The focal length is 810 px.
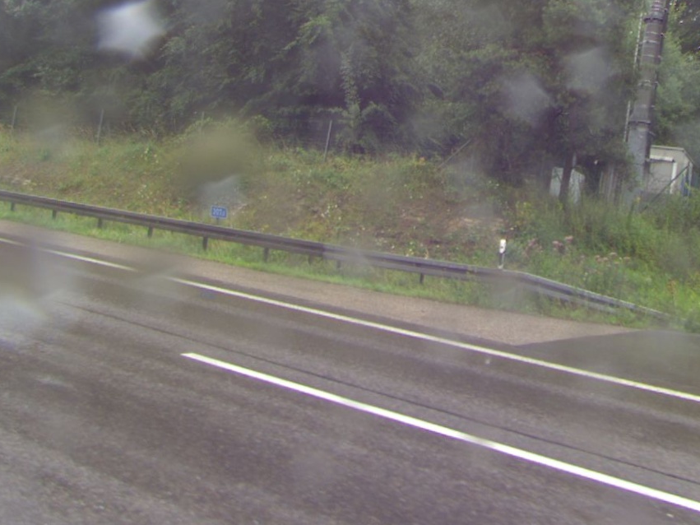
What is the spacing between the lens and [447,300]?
15.8 metres

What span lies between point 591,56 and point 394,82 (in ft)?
30.7

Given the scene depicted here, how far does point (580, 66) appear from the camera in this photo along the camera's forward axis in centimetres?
1770

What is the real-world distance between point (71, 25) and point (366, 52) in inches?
587

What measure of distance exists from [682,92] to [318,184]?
2092cm

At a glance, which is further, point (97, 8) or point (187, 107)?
point (97, 8)

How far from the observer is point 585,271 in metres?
17.0

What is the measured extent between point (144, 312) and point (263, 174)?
527 inches

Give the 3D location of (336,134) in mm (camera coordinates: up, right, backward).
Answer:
(4074, -402, -26737)

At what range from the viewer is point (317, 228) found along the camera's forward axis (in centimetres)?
2009

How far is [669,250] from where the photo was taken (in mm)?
18586

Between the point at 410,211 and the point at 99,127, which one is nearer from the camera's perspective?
the point at 410,211

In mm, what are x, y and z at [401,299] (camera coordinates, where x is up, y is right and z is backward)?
(-645, 986, -15147)

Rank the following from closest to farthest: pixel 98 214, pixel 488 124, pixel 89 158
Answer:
pixel 488 124, pixel 98 214, pixel 89 158

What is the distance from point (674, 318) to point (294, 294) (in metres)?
7.44

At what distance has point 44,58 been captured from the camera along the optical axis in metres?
37.0

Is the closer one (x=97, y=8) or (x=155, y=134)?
(x=155, y=134)

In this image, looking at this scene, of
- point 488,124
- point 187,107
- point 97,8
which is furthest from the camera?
point 97,8

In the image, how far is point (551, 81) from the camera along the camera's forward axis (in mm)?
17194

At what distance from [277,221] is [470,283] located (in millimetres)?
6318

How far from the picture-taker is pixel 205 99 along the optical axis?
29634mm

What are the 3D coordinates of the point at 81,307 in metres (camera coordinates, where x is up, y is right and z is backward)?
(-0.45, -2.87, -9.15)

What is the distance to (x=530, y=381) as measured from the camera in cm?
1901
